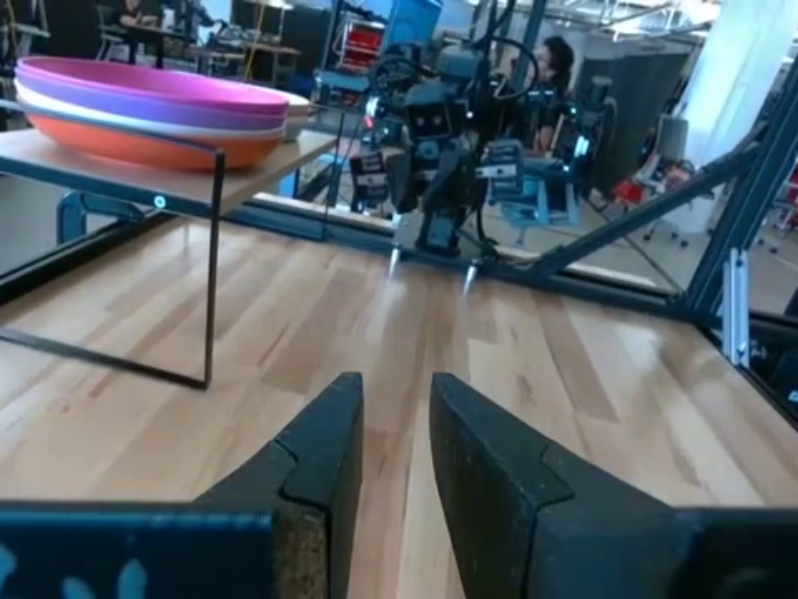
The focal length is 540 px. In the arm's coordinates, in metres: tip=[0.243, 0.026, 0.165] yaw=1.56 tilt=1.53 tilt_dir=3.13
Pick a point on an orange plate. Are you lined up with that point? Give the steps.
Orange plate: at (102, 142)
Spot straight below the gripper: below the image
Gap right in the image: about -0.176 m
Gap up in the image: about 0.262 m
Image right, in the arm's axes = (cos(yaw), sin(yaw)) = (cos(1.56), sin(1.56)) = (0.011, 1.000)
Image up, in the arm's axes = (-sin(yaw), cos(yaw)) = (-1.000, 0.011)
Move = gap right * image right + gap up * image up = -0.176 * (0.011, 1.000) + 0.262 * (-1.000, 0.011) = (-0.264, -0.173) m
Goal = tip + move = (0.243, 0.026) + (-0.264, -0.173) = (-0.021, -0.147) m
Length of the move = sqrt((-0.264)^2 + (-0.173)^2) = 0.316 m
Lined up (within 0.02 m)? 0.316 >= 0.02, so no
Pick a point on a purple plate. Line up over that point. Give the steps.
Purple plate: at (168, 113)
Spot straight below the gripper: below the image
Gap right in the image: about -0.135 m
Gap up in the image: about 0.267 m
Image right, in the arm's axes = (cos(yaw), sin(yaw)) = (cos(1.56), sin(1.56)) = (0.011, 1.000)
Image up, in the arm's axes = (-sin(yaw), cos(yaw)) = (-1.000, 0.011)
Move = gap right * image right + gap up * image up = -0.135 * (0.011, 1.000) + 0.267 * (-1.000, 0.011) = (-0.268, -0.132) m
Goal = tip + move = (0.243, 0.026) + (-0.268, -0.132) = (-0.025, -0.106) m
Length of the move = sqrt((-0.268)^2 + (-0.132)^2) = 0.299 m
Already lined up (within 0.02 m)? 0.299 >= 0.02, so no
